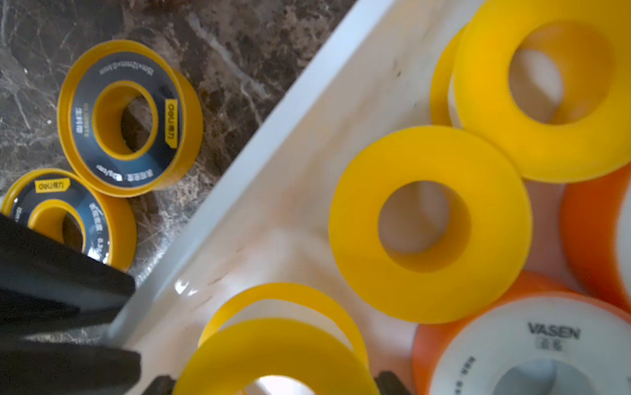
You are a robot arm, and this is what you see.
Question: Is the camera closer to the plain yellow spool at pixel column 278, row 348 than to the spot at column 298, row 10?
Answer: Yes.

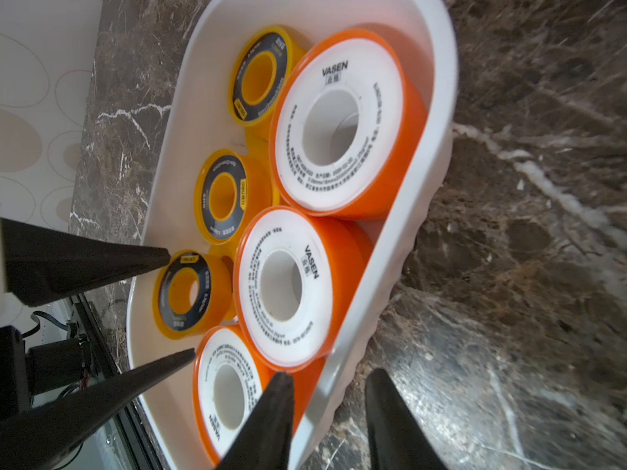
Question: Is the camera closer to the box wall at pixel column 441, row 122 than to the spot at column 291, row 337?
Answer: Yes.

